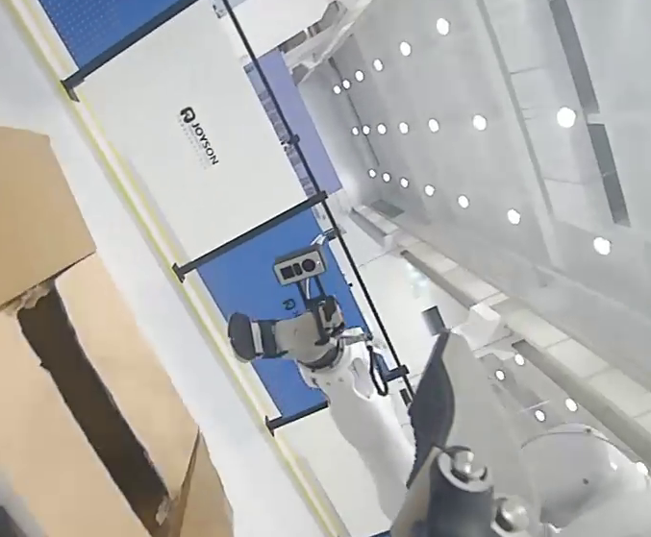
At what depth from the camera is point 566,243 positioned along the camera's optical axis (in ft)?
21.695

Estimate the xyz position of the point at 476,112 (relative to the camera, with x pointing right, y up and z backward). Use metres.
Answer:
(1.923, 2.013, -6.752)

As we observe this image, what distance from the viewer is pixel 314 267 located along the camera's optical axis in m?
0.609

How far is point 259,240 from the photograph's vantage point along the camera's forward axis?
313.8 cm

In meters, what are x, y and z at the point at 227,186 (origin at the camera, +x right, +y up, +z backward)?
(-0.622, 0.527, -2.961)

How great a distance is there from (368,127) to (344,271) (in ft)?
16.328

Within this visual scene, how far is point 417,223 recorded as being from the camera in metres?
8.000

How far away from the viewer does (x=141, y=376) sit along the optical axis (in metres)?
0.415

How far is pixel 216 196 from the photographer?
9.762 feet

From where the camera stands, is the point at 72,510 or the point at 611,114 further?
the point at 611,114

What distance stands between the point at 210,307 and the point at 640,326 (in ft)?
17.351

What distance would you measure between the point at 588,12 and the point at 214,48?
394.7 centimetres

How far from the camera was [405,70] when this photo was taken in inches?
291.65

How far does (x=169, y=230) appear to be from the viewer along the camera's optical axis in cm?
301.9

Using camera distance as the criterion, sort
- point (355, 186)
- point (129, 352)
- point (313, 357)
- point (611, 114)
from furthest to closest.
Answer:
1. point (355, 186)
2. point (611, 114)
3. point (313, 357)
4. point (129, 352)

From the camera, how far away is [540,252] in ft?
23.212

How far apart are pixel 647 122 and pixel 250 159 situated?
4.096 metres

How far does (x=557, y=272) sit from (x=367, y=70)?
156.78 inches

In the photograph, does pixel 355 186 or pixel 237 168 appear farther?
pixel 355 186

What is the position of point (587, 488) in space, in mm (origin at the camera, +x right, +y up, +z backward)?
(287, -242, -543)

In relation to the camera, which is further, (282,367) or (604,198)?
(604,198)

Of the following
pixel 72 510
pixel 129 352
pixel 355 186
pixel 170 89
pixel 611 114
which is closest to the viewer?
pixel 72 510

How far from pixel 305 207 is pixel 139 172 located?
1.095 meters
